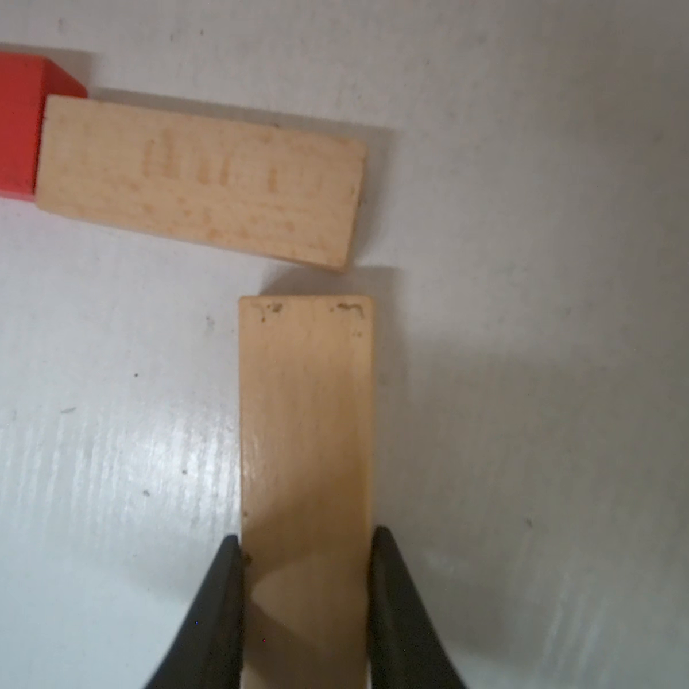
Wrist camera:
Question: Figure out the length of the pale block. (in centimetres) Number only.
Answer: 7.5

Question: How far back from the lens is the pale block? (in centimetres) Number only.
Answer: 8.5

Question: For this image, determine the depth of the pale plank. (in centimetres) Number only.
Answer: 8.1

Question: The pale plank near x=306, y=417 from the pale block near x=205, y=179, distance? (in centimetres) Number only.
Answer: 5.3

